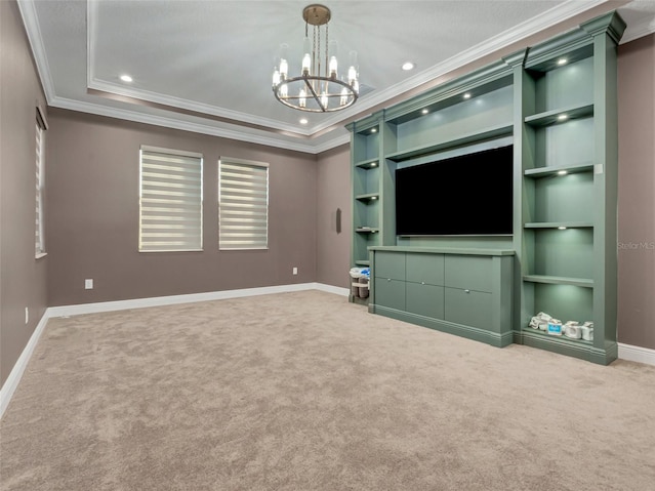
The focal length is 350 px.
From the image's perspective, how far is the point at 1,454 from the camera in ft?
4.95

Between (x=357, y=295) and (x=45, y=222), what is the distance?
3969mm

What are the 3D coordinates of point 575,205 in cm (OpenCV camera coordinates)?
(213, -34, 298)

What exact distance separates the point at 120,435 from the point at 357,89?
2.91m

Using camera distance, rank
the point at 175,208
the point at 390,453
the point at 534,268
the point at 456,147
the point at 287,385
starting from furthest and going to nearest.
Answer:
the point at 175,208
the point at 456,147
the point at 534,268
the point at 287,385
the point at 390,453

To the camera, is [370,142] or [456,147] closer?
[456,147]

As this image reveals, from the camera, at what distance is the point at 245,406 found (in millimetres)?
1943

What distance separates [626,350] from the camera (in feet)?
8.95

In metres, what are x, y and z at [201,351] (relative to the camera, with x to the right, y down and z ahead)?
(-1.05, 0.88, 2.90)

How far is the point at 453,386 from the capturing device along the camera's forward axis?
2.19 metres

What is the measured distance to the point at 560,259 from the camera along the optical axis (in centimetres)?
307

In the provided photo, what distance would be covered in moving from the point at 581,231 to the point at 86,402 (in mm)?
3791

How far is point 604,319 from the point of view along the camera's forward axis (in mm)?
2595

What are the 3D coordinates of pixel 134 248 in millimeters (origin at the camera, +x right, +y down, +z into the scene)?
(-2609, 40, 4711)

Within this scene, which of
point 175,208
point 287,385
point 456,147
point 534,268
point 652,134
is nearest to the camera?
point 287,385

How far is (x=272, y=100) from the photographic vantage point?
464 centimetres

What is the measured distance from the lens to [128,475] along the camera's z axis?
1376 mm

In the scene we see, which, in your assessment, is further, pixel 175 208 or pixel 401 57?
pixel 175 208

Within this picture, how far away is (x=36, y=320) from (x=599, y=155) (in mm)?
5009

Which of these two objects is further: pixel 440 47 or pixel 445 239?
pixel 445 239

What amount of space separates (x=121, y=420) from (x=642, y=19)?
436 cm

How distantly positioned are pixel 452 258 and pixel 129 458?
2.96 m

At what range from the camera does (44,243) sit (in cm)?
409
